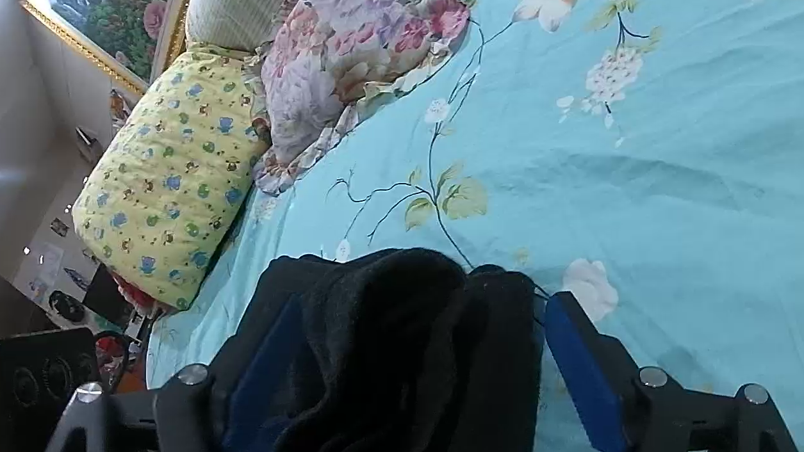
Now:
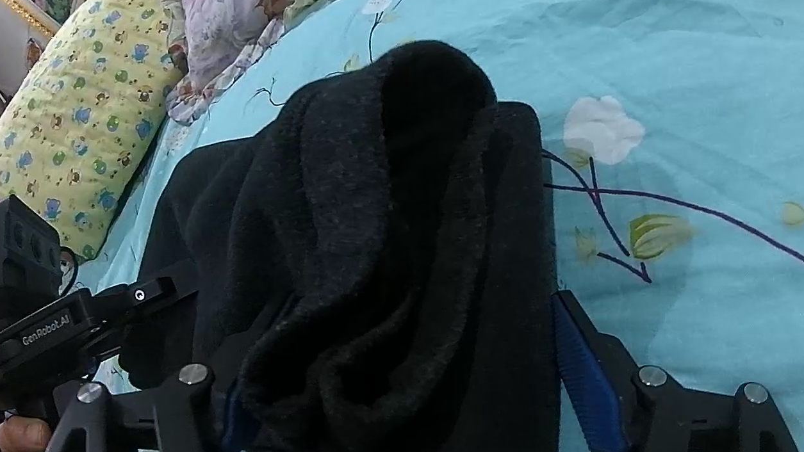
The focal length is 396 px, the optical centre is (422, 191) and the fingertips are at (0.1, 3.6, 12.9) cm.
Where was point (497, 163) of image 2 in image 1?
[483, 324]
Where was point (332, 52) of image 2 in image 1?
[400, 159]
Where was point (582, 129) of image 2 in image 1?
[576, 285]
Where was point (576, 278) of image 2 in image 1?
[553, 403]
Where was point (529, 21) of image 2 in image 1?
[554, 167]
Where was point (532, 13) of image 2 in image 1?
[557, 159]
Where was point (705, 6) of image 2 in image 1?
[696, 173]
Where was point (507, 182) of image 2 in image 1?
[487, 342]
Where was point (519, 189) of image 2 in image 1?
[497, 348]
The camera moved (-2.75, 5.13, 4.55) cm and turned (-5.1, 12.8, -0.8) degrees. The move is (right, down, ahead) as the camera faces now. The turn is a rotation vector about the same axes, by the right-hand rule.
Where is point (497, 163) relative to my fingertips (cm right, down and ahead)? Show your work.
In image 1: (483, 324)
Lens distortion: too large to triangulate
Depth ≈ 11.7 cm
Right of the camera = (x − centre x) × depth ÷ focal length = (497 − 422) × 11.7 ÷ 396 = 2.2 cm
Down from the camera = (y − centre y) × depth ÷ focal length = (163 − 191) × 11.7 ÷ 396 = -0.8 cm
Offset = (right, down, depth) − fingertips = (2.2, -0.8, 11.7) − (0.1, 3.6, 12.9) = (2.1, -4.4, -1.2) cm
If I closed now, would that point be between the fingertips? no
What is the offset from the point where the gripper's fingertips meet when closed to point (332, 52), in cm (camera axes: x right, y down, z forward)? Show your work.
In image 1: (400, 159)
Lens distortion: too large to triangulate
Depth ≈ 31.2 cm
Right of the camera ≈ -7.6 cm
Down from the camera ≈ -11.7 cm
Offset = (right, down, depth) − fingertips = (-7.6, -11.7, 31.2) − (0.1, 3.6, 12.9) = (-7.7, -15.3, 18.3) cm
If I closed now, would that point be between the fingertips? no
